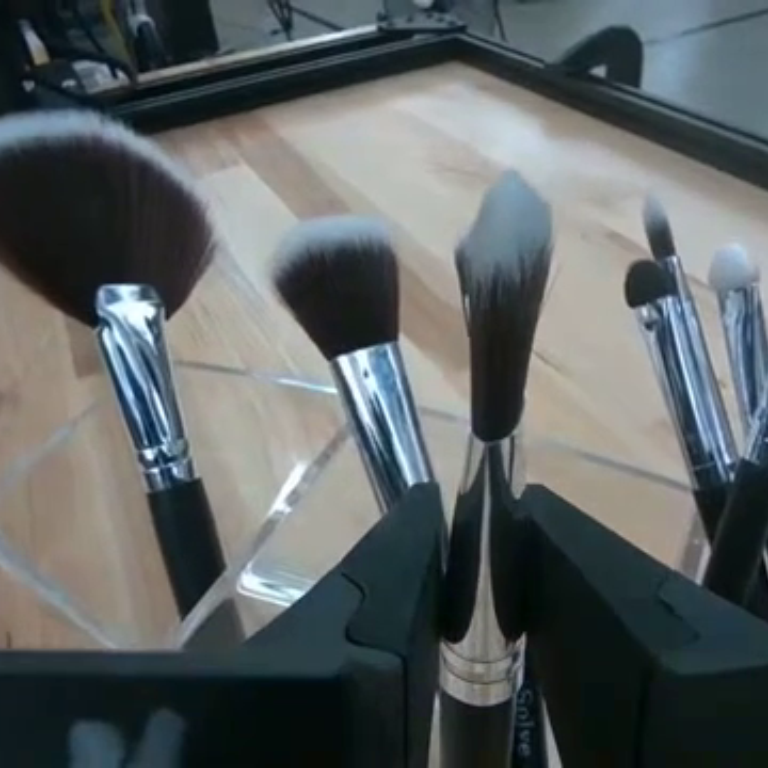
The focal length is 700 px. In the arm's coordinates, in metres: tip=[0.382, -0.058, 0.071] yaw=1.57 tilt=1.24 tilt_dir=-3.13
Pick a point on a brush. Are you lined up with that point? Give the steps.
Brush: pixel (498, 365)
Spot straight below the gripper: (479, 505)
Offset right in the picture ≈ 0.001 m
Offset up in the picture ≈ -0.005 m (measured parallel to the ground, though from here the point appears above the landing spot)
Picture right, in the arm's axes = (cos(yaw), sin(yaw)) = (cos(1.57), sin(1.57)) = (0.001, 1.000)
Picture up, in the arm's axes = (-sin(yaw), cos(yaw)) = (-1.000, 0.001)
Move = offset right × picture right + offset up × picture up = 0.001 × (0.001, 1.000) + (-0.005) × (-1.000, 0.001) = (0.005, 0.001) m
Target = tip + move = (0.382, -0.058) + (0.005, 0.001) = (0.387, -0.057) m
Distance to move = √(0.005² + 0.001²) = 0.005 m
Lined up (within 0.02 m)? 0.005 < 0.02, so yes
